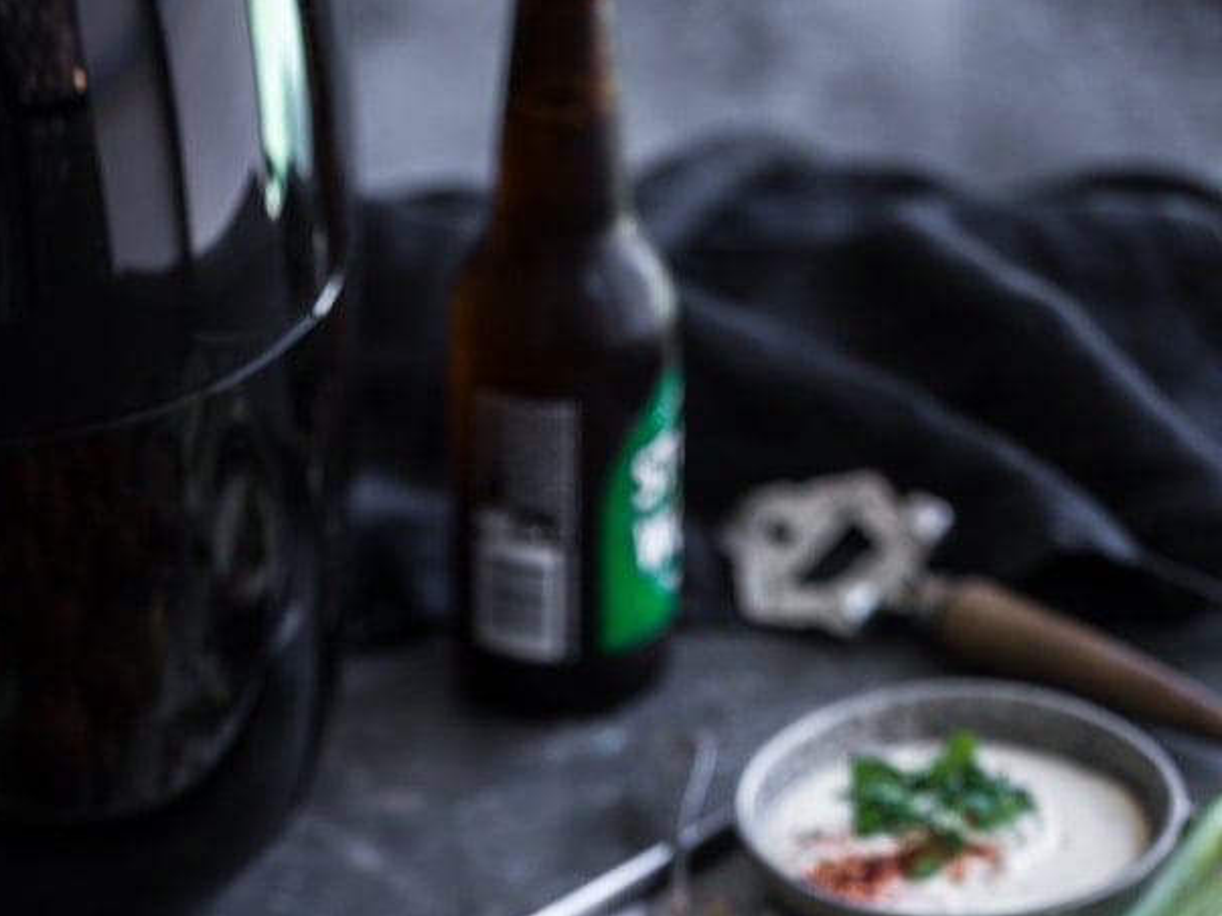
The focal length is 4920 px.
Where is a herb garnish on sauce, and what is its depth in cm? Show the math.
Location: (933, 803)
Endpoints: (852, 807), (1034, 797)
Span in the image = √((1034 - 852)² + (807 - 797)²) = 182 px
True span ≈ 5.1 cm
Distance from the camera = focal length · true span / span in the image = 4920 · 5.1 / 182 = 137.9 cm
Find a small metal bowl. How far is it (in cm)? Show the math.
Location: (991, 724)
Endpoints: (734, 813), (1186, 797)
Span in the image = √((1186 - 734)² + (813 - 797)²) = 452 px
True span ≈ 12.7 cm
Distance from the camera = focal length · true span / span in the image = 4920 · 12.7 / 452 = 138.2 cm
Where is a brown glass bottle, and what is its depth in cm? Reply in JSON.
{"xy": [566, 365], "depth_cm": 139.3}
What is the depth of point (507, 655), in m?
1.457
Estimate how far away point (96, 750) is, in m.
1.263
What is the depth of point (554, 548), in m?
1.419
